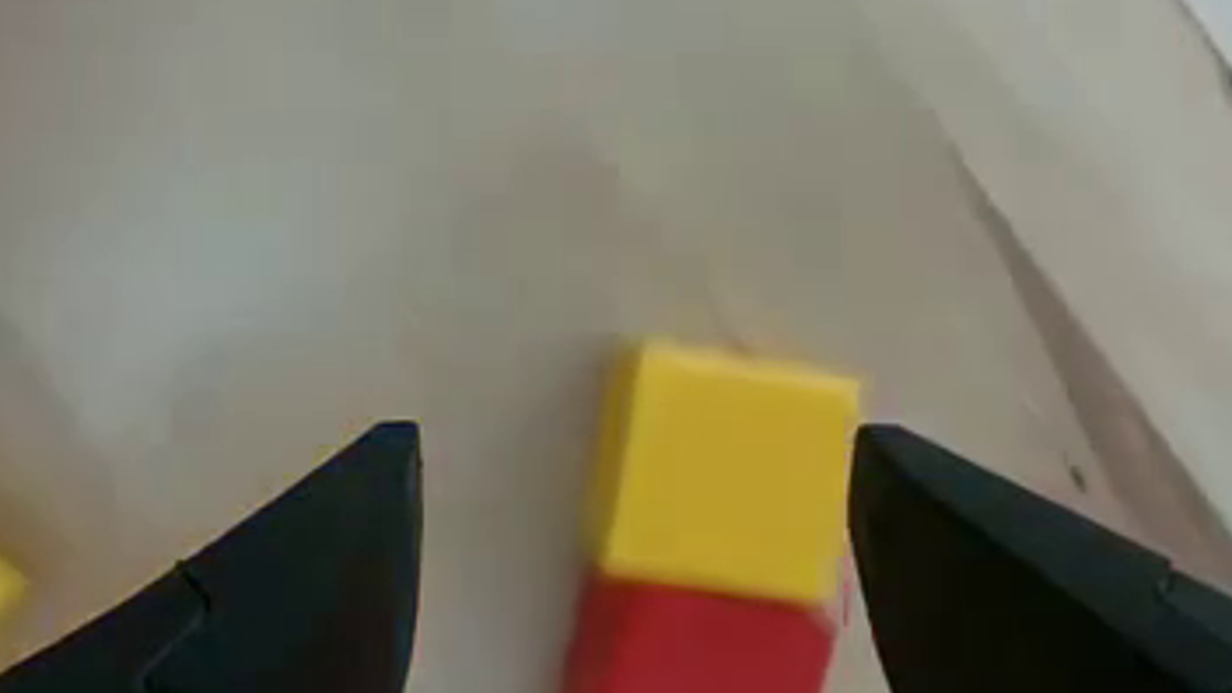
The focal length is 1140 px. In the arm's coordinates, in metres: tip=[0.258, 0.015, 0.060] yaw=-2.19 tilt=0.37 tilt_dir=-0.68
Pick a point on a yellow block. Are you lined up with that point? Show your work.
Yellow block: at (729, 474)
Where the gripper would land: (625, 428)
Offset right in the picture ≈ 0.014 m
Offset up in the picture ≈ -0.006 m
Picture right, in the arm's axes = (cos(yaw), sin(yaw)) = (cos(-2.19), sin(-2.19)) = (-0.580, -0.814)
Picture up, in the arm's axes = (-sin(yaw), cos(yaw)) = (0.814, -0.580)
Move = offset right × picture right + offset up × picture up = 0.014 × (-0.580, -0.814) + (-0.006) × (0.814, -0.580) = (-0.013, -0.008) m
Goal = tip + move = (0.258, 0.015) + (-0.013, -0.008) = (0.245, 0.007) m
Length of the move = √((-0.013)² + (-0.008)²) = 0.015 m
Lined up (within 0.02 m)? 0.015 < 0.02, so yes
